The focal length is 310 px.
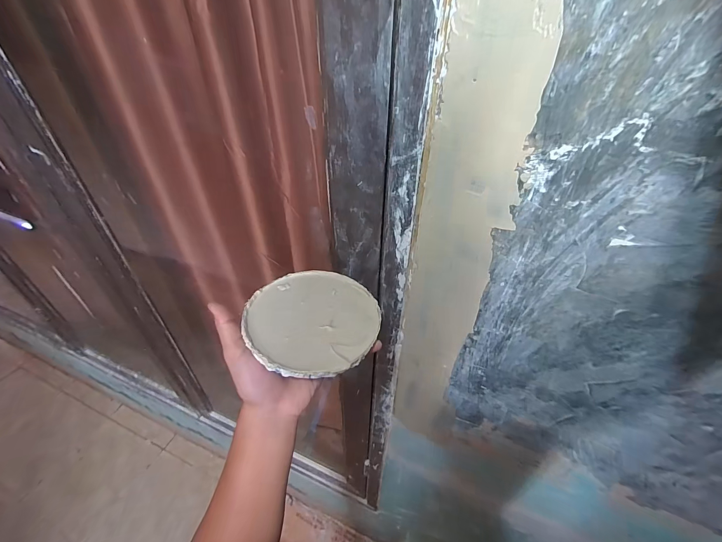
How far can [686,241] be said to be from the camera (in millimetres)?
255

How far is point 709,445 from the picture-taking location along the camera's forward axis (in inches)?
14.20

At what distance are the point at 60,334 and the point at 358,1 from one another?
1.760m

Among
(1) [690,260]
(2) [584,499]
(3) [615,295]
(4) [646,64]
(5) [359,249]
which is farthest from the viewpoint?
(2) [584,499]

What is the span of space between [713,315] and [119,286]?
1078mm

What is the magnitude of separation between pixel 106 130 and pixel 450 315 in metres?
0.861

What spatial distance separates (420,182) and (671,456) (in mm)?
471

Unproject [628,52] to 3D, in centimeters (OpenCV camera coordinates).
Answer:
(18.0, -14.7, 20.7)

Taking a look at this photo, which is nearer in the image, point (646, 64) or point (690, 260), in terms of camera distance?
point (646, 64)

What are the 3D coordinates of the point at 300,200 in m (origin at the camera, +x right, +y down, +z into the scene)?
(-0.155, -0.182, 0.792)

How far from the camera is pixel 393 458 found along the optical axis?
2.343 ft

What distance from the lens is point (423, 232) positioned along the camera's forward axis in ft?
1.148

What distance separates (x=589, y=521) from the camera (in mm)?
557

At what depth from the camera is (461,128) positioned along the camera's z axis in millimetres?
273

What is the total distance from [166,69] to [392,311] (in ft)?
2.256

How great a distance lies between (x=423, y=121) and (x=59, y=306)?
159.5 cm

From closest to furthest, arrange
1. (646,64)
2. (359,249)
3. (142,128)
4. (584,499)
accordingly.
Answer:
(646,64)
(359,249)
(584,499)
(142,128)

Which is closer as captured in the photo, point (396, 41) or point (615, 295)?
point (396, 41)

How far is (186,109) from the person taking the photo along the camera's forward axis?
69.2 cm

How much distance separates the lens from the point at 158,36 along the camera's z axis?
0.606 metres

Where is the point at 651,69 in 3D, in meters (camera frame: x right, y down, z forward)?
(0.196, -0.136, 0.208)

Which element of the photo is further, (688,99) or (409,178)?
(409,178)

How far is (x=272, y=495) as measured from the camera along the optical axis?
1.040 feet
